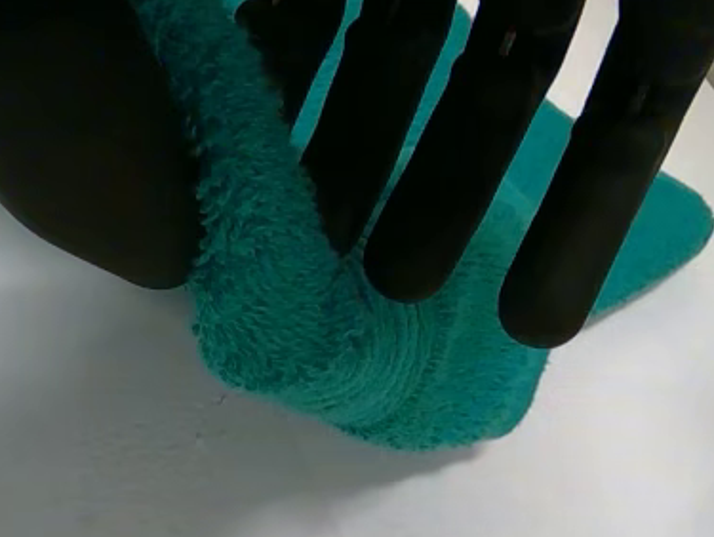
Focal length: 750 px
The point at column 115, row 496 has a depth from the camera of 151 millimeters.
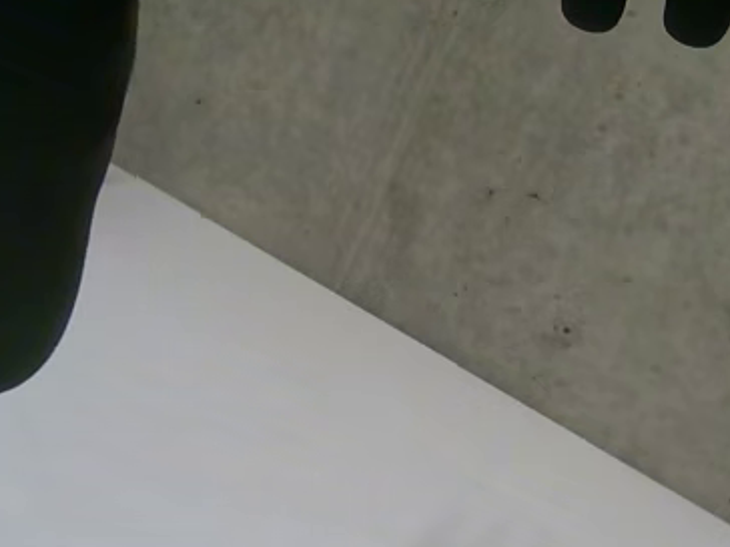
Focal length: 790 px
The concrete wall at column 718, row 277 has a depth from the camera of 602 millimeters.
